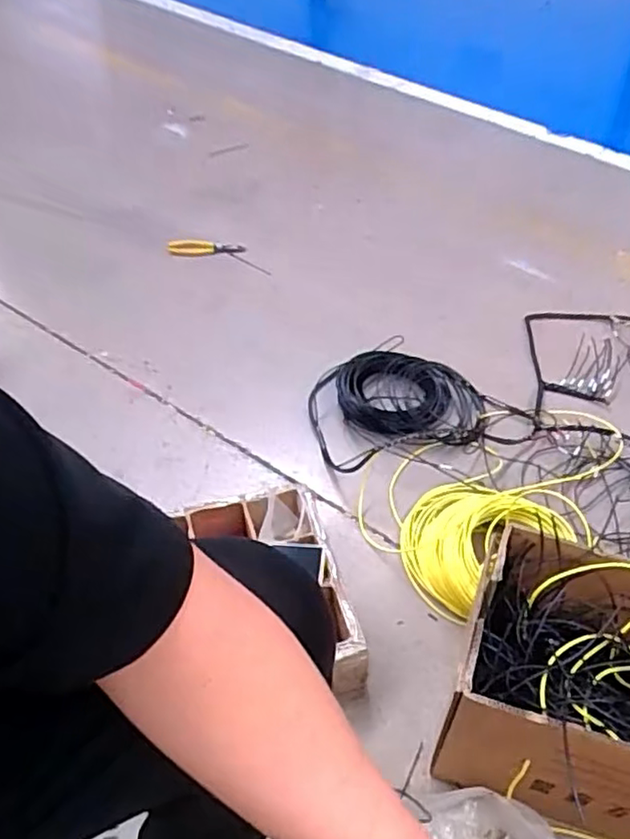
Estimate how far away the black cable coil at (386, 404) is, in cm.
114.7
